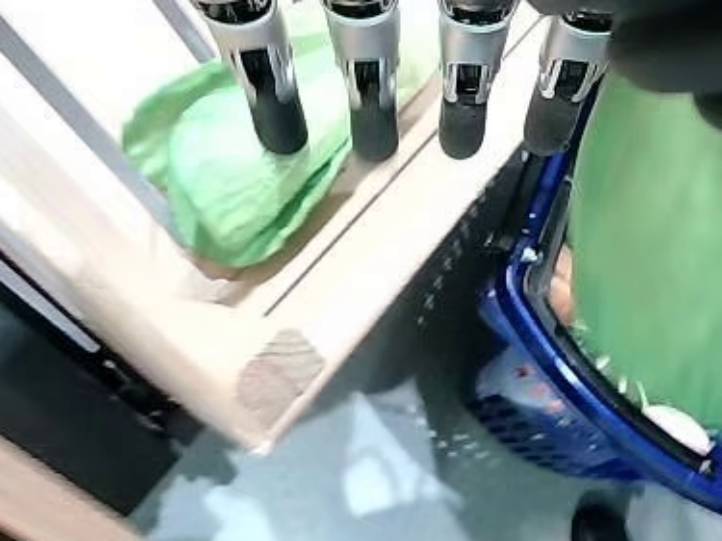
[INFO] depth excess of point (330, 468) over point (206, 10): 63.0 centimeters
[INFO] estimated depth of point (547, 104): 16.0 centimeters
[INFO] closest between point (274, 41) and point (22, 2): Point (274, 41)
